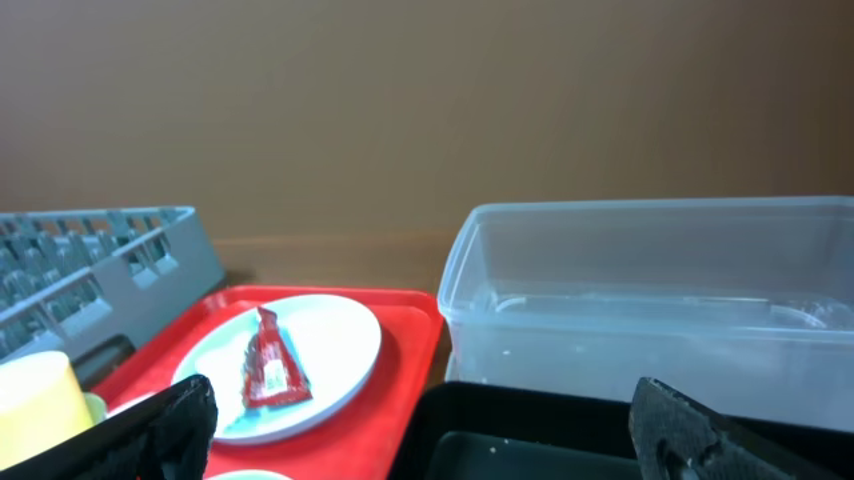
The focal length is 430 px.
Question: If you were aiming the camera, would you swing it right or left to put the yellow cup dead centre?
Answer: left

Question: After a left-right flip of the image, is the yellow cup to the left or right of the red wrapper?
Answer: right

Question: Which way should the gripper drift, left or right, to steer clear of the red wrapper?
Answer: right

